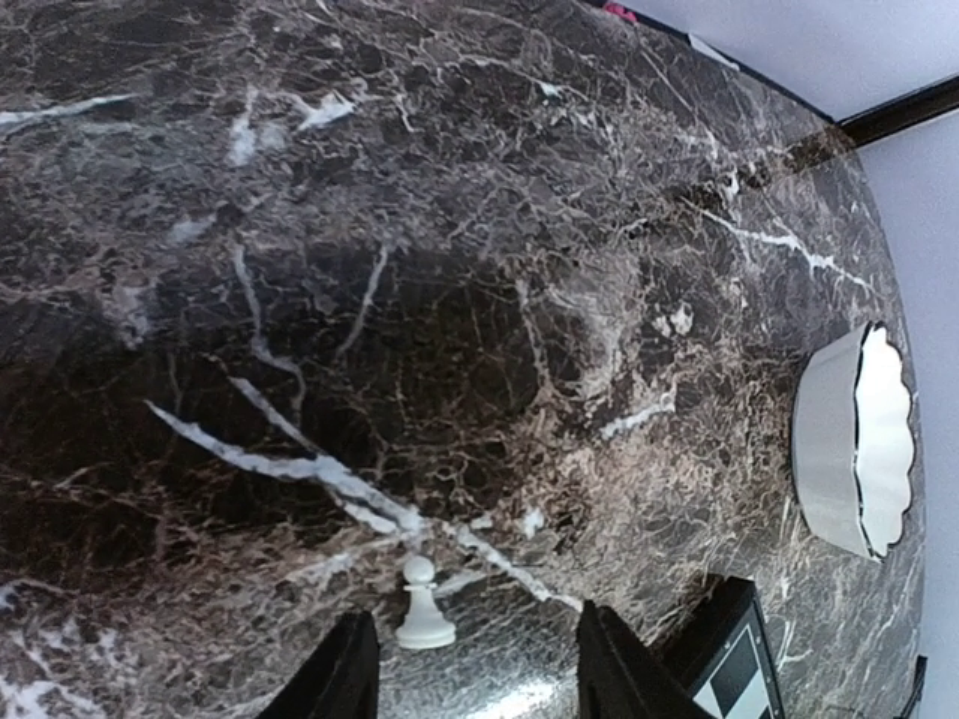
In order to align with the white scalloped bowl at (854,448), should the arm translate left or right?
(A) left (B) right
(B)
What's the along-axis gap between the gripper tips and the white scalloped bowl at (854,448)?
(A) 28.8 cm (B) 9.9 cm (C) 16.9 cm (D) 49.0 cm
(B)
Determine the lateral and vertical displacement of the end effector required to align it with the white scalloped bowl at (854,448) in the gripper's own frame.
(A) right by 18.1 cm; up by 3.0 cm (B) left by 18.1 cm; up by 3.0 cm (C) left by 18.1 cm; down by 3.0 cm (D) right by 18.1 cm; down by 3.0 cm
(D)
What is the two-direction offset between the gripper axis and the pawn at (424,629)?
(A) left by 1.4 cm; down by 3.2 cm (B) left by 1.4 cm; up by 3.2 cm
(A)
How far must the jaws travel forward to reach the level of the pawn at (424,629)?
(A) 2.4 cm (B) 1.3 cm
(A)
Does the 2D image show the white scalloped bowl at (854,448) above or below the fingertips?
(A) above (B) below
(A)
